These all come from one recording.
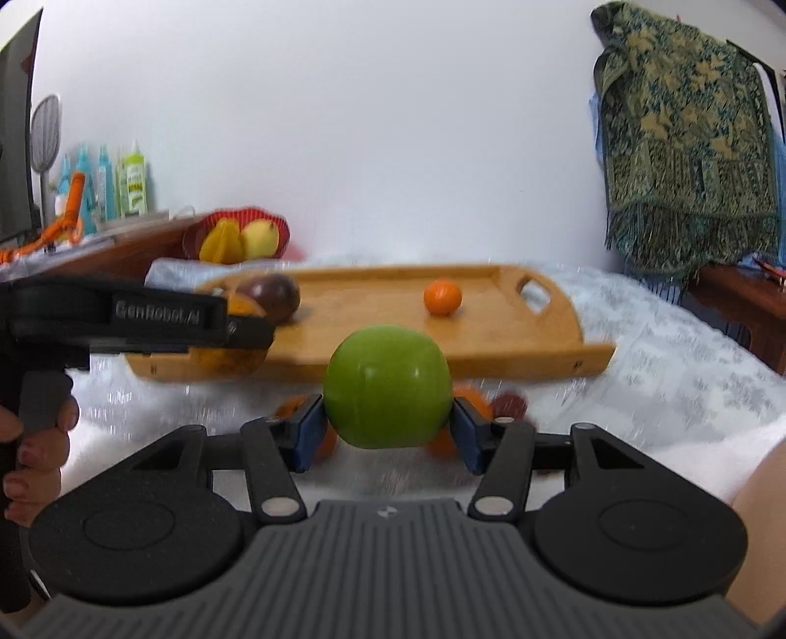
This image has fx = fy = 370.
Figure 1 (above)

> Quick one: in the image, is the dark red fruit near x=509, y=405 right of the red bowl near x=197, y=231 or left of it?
right
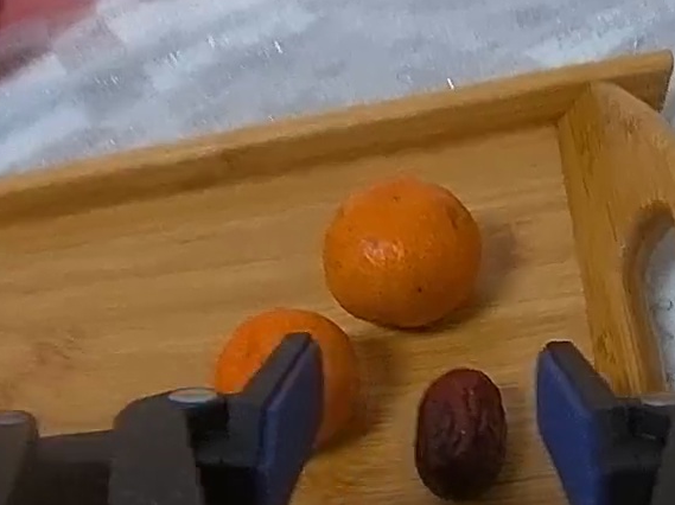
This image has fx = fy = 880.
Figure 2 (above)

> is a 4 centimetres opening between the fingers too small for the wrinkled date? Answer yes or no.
no
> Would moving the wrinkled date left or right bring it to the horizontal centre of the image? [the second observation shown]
left
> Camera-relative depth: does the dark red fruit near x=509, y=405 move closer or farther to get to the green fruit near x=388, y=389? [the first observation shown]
closer
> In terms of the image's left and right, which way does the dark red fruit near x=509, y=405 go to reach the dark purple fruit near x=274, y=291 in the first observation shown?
left
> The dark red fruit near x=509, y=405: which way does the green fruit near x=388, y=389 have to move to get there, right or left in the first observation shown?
right
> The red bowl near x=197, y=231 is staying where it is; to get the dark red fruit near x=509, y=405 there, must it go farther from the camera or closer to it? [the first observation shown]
farther
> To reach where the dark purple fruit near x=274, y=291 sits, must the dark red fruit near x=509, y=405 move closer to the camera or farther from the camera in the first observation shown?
farther
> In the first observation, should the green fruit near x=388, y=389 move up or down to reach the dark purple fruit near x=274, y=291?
up
